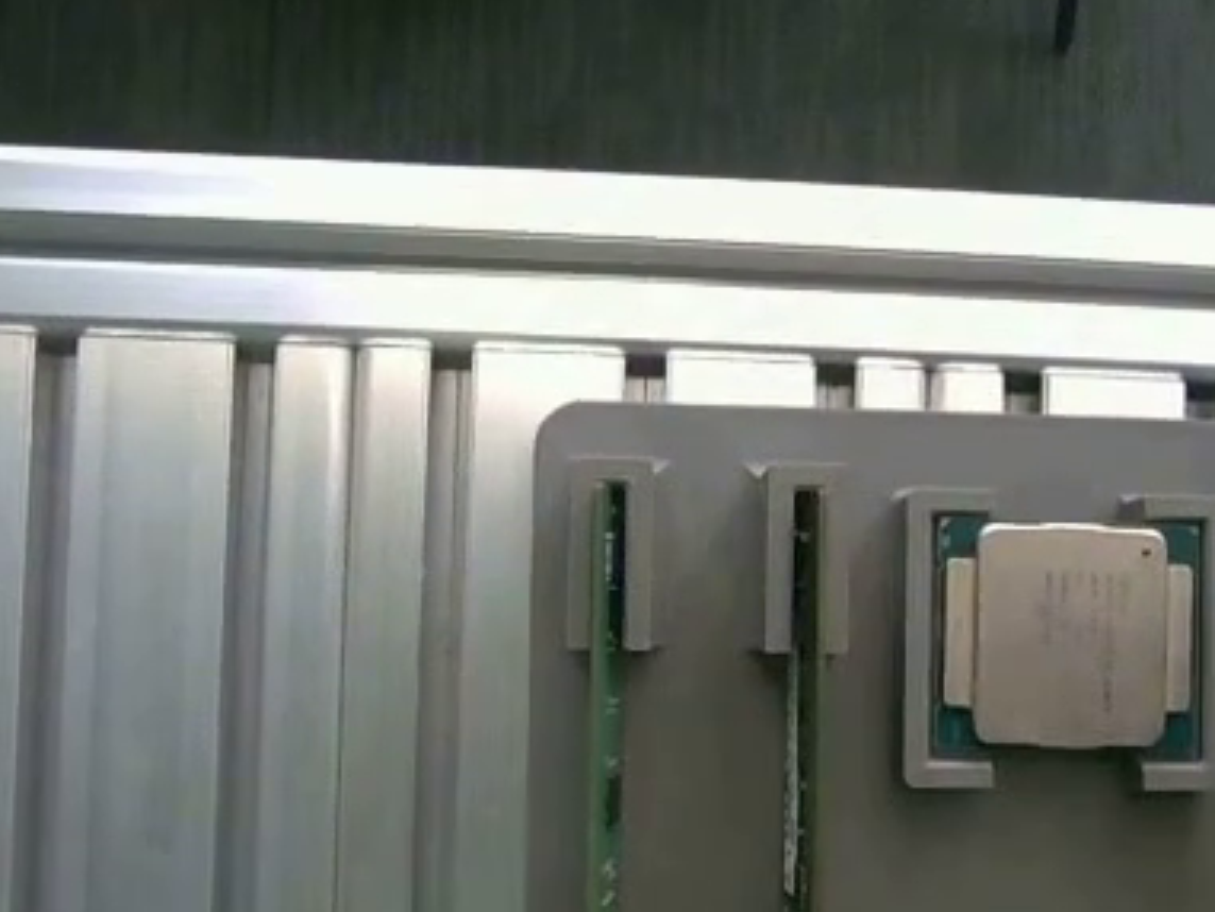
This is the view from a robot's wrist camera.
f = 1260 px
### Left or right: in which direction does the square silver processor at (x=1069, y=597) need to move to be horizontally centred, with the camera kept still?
left

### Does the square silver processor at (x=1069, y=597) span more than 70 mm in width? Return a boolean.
False

